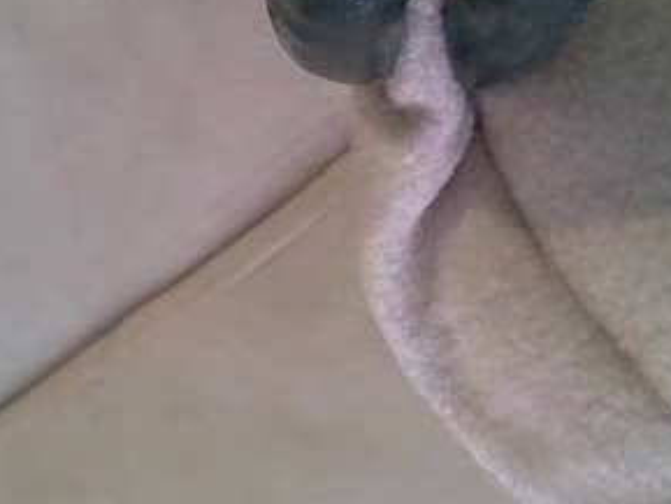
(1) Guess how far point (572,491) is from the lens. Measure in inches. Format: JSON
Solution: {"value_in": 4.1}
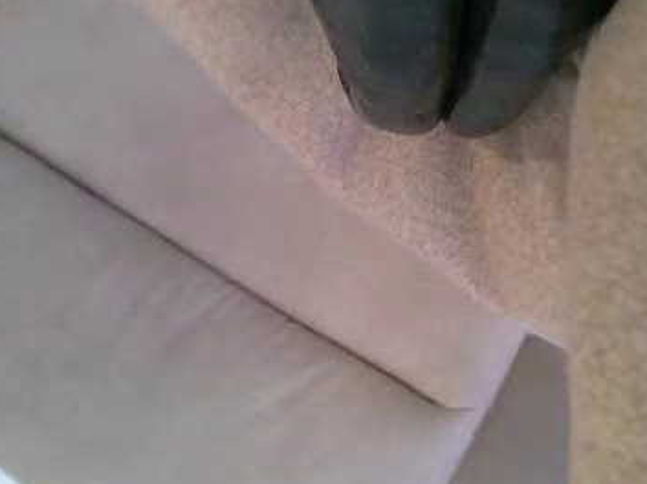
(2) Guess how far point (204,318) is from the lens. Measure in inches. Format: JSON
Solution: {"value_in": 22.1}
